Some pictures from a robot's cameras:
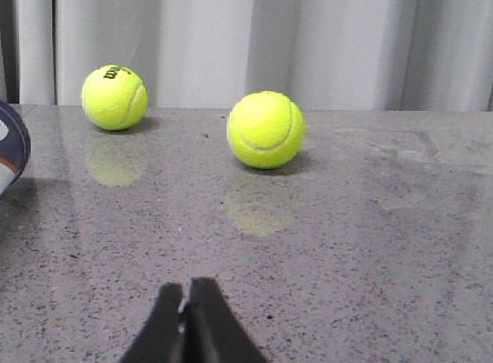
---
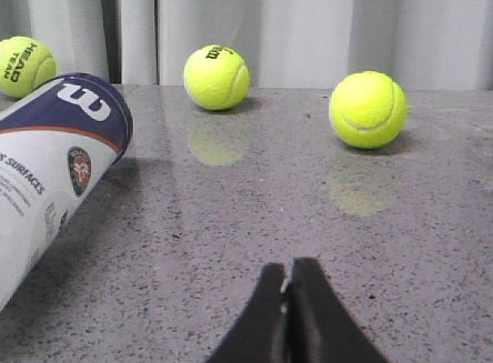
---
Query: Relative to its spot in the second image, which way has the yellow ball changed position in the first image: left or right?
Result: left
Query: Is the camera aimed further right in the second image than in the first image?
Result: no
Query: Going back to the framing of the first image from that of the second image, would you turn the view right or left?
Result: right
